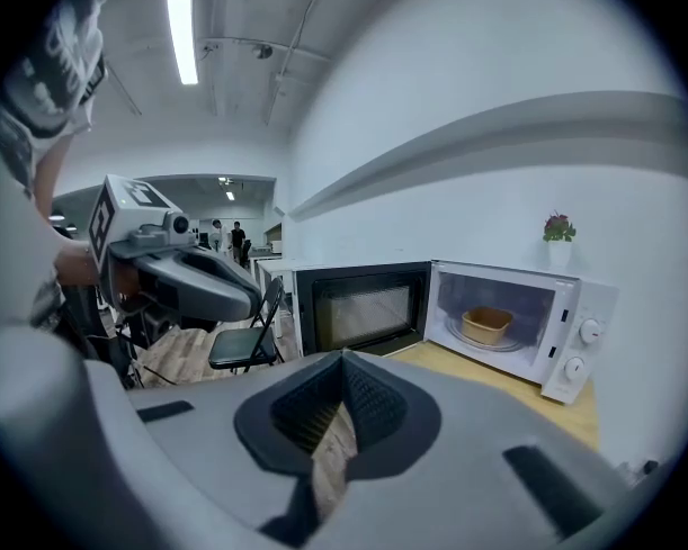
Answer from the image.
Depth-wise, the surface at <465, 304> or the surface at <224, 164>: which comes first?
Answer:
the surface at <465, 304>
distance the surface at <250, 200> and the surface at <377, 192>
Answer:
About 4.95 meters apart.
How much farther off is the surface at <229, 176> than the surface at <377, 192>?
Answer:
About 1.32 meters.
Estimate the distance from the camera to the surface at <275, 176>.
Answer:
Maybe 2.77 meters.
